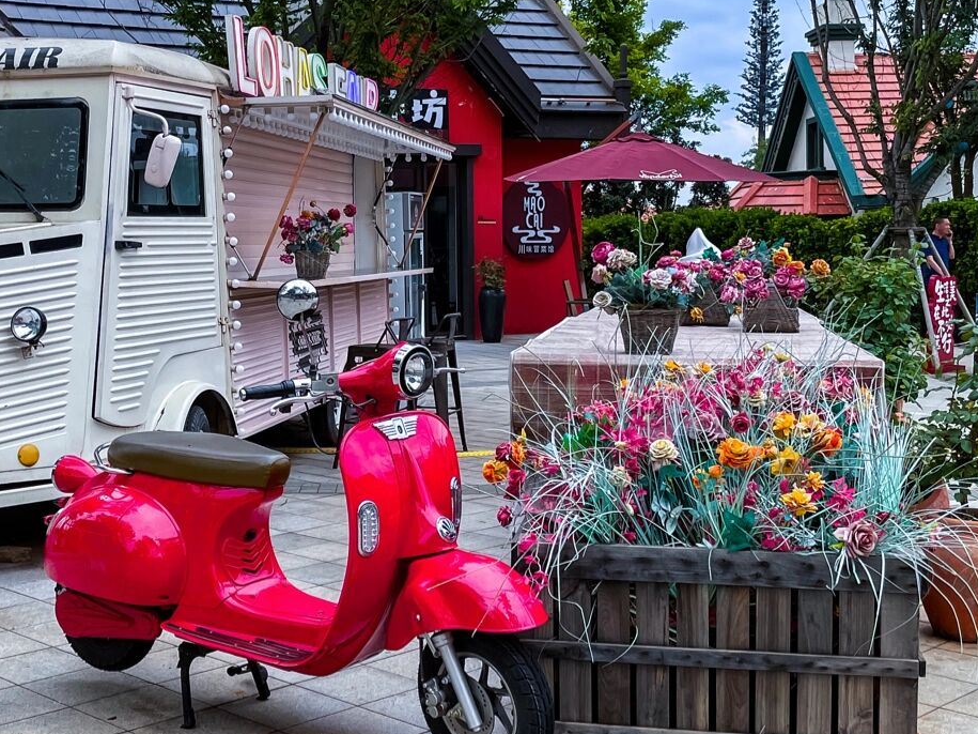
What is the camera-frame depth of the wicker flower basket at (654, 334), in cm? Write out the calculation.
Edges: (618, 315), (682, 315)
Real size across the view ≈ 37.0 cm
Size in pixels = 682 - 618 = 64 px
Focal length ≈ 1460 px
Depth = focal length × real size / size in pixels = 1460 × 37.0 / 64 = 844.1 cm
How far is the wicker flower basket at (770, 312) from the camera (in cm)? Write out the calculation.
Edges: (742, 313), (799, 313)
Real size across the view ≈ 35.0 cm
Size in pixels = 799 - 742 = 57 px
Depth = focal length × real size / size in pixels = 1460 × 35.0 / 57 = 896.5 cm
